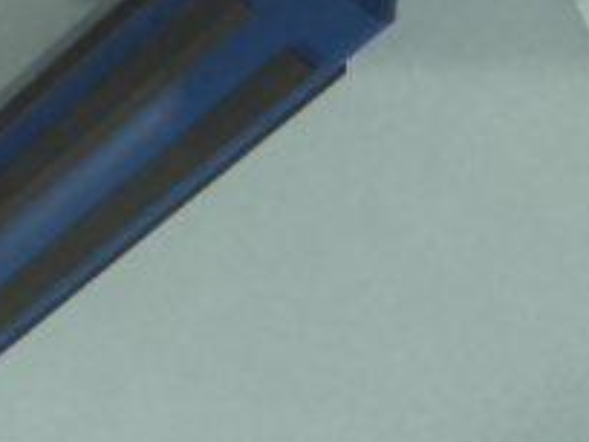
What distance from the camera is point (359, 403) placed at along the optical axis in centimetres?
18.7

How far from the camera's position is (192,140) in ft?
0.48

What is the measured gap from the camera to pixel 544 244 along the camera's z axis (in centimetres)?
17.6

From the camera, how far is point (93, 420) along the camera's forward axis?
7.41 inches

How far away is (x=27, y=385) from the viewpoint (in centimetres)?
18.5

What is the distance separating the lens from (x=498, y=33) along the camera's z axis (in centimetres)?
16.2

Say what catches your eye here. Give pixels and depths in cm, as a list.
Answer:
- screwdriver [200, 65]: 14.5 cm

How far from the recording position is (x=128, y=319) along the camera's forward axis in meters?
0.18

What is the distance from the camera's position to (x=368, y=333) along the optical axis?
0.18 m
